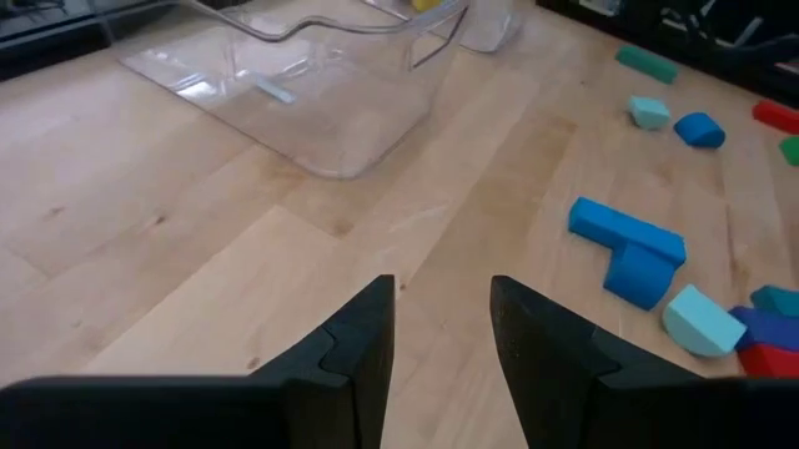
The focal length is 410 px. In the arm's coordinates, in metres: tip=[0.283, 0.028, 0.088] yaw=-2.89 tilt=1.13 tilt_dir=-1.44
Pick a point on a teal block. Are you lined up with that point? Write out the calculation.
Teal block: pixel (703, 328)
Going straight down, the gripper lands at: (374, 418)
Offset right in the picture ~ 0.177 m
Offset up in the picture ~ 0.051 m
Picture right, in the arm's axes = (cos(yaw), sin(yaw)) = (cos(-2.89), sin(-2.89)) = (-0.969, -0.249)
Picture up, in the arm's axes = (-sin(yaw), cos(yaw)) = (0.249, -0.969)
Move = offset right * picture right + offset up * picture up = 0.177 * (-0.969, -0.249) + 0.051 * (0.249, -0.969) = (-0.159, -0.093) m
New position = tip + move = (0.283, 0.028) + (-0.159, -0.093) = (0.124, -0.065) m
Distance to move = sqrt((-0.159)**2 + (-0.093)**2) = 0.184 m
Lined up (within 0.02 m)? 0.184 >= 0.02, so no
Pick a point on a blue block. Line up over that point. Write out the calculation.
Blue block: pixel (601, 223)
Going straight down, the gripper lands at: (374, 418)
Offset right in the picture ~ 0.143 m
Offset up in the picture ~ 0.126 m
Picture right, in the arm's axes = (cos(yaw), sin(yaw)) = (cos(-2.89), sin(-2.89)) = (-0.969, -0.249)
Picture up, in the arm's axes = (-sin(yaw), cos(yaw)) = (0.249, -0.969)
Move = offset right * picture right + offset up * picture up = 0.143 * (-0.969, -0.249) + 0.126 * (0.249, -0.969) = (-0.107, -0.158) m
New position = tip + move = (0.283, 0.028) + (-0.107, -0.158) = (0.176, -0.130) m
Distance to move = sqrt((-0.107)**2 + (-0.158)**2) = 0.191 m
Lined up before moving (within 0.02 m)? 0.191 >= 0.02, so no
